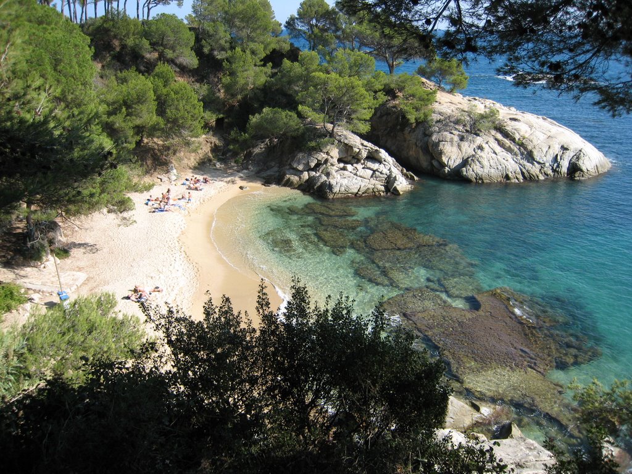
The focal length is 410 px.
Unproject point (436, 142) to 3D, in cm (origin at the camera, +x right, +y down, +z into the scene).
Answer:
(1026, -806, 3481)

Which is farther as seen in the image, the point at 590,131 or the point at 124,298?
the point at 590,131

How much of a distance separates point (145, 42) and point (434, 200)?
27.8 metres

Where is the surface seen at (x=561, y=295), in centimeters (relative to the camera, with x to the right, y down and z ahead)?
(1127, 270, 1875)

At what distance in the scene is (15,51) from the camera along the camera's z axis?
10.8 metres

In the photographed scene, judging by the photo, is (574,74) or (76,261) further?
(76,261)

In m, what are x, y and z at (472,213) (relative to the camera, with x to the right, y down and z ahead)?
(10.69, -1.58, 27.97)

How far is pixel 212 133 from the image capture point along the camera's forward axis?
36.3m

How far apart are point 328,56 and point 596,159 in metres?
25.0

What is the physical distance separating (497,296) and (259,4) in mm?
36108

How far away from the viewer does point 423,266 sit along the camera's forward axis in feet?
69.2

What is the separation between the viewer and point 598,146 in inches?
1631

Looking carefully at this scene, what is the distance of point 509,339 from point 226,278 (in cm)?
1230

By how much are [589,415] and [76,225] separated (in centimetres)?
2100

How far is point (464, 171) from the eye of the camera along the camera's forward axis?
33688 mm

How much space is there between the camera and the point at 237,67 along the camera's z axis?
3462 centimetres

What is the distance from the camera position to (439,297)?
1838cm

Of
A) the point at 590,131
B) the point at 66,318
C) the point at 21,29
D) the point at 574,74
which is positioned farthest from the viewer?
the point at 590,131

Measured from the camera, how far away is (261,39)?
3894 cm

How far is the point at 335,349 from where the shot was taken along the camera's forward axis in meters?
7.28

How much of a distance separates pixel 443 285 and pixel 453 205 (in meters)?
11.5

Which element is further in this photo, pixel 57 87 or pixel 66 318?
pixel 57 87

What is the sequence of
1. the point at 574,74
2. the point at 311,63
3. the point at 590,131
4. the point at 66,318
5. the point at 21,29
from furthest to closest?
the point at 590,131 > the point at 311,63 > the point at 21,29 > the point at 66,318 > the point at 574,74
